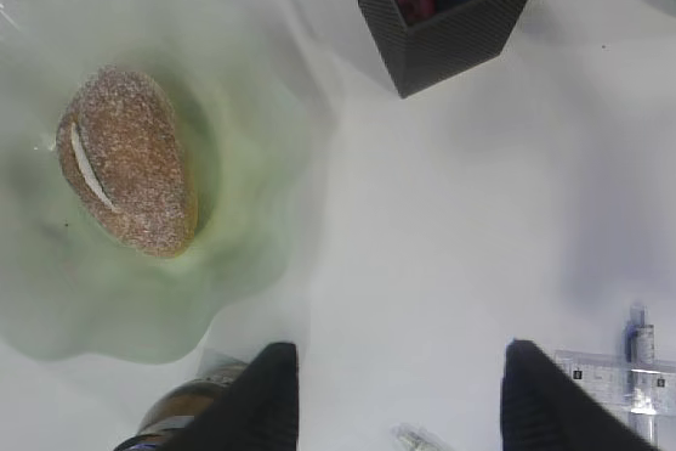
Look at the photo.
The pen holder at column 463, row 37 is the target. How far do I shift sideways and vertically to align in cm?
Right: 3.5 cm / up: 5.3 cm.

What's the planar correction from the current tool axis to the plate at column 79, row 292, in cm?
Left: 18.7 cm / down: 9.0 cm.

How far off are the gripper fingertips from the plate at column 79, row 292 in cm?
Approximately 29.9 cm.

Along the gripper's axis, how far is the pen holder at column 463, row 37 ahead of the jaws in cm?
Approximately 23.1 cm.

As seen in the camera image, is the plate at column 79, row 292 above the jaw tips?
Yes.

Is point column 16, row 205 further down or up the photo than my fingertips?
Up.

